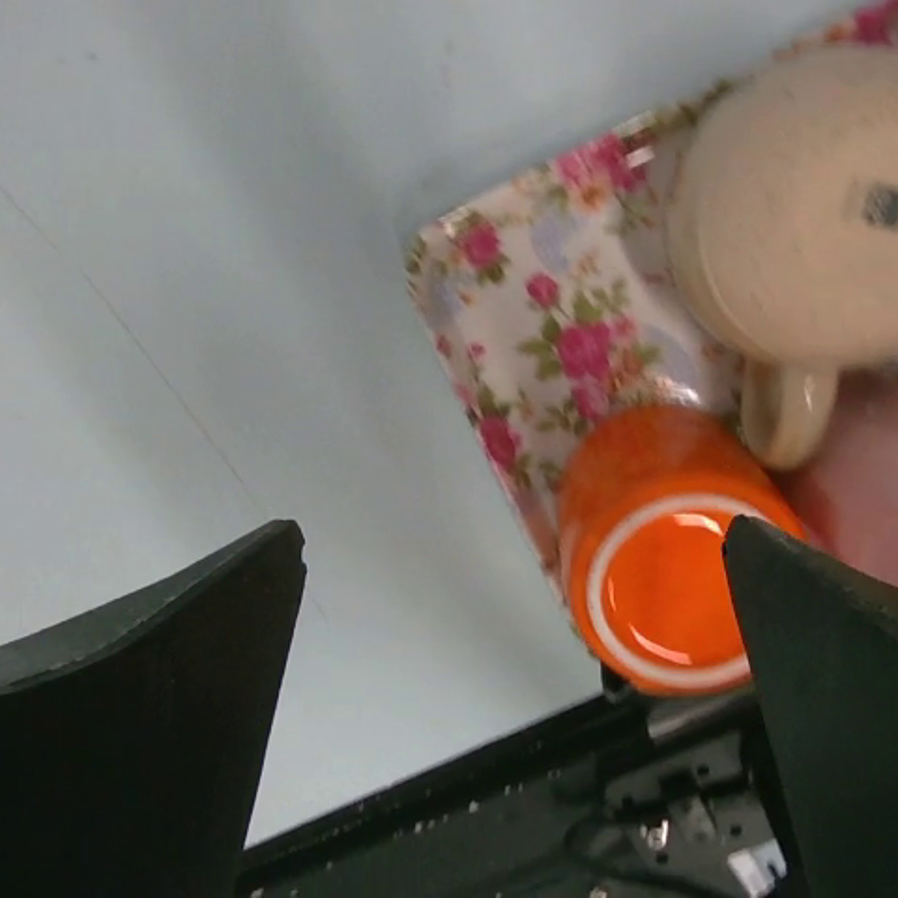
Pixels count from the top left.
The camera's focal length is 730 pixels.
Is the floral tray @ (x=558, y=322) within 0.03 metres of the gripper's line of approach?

nope

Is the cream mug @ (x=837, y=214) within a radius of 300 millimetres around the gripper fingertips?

yep

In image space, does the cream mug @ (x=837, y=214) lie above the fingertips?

yep

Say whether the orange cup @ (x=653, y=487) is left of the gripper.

nope

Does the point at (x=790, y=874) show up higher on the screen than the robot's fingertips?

nope

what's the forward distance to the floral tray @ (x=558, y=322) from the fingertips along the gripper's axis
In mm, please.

approximately 151 millimetres

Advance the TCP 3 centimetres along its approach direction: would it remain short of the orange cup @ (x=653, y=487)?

yep

